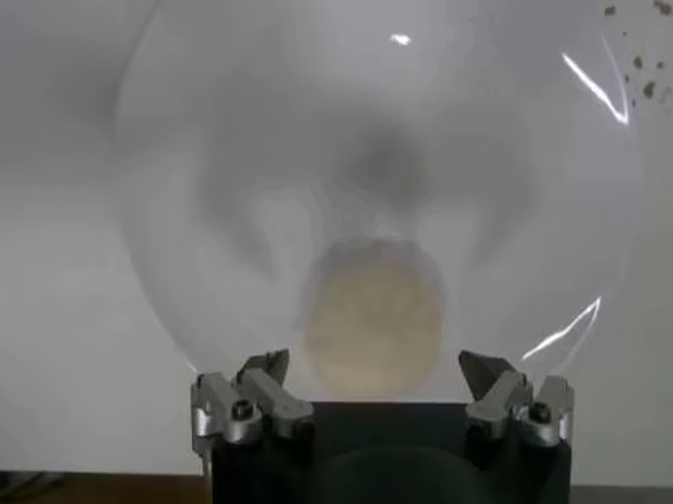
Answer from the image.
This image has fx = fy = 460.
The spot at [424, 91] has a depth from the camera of 0.284 m.
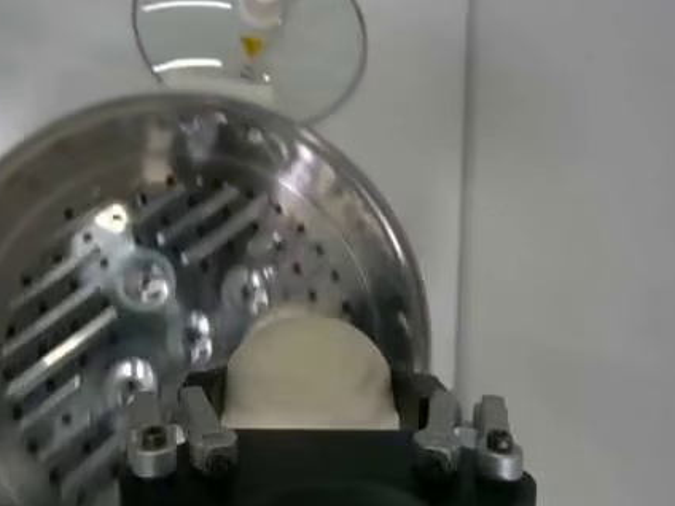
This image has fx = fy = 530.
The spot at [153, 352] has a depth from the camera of 0.350 m.
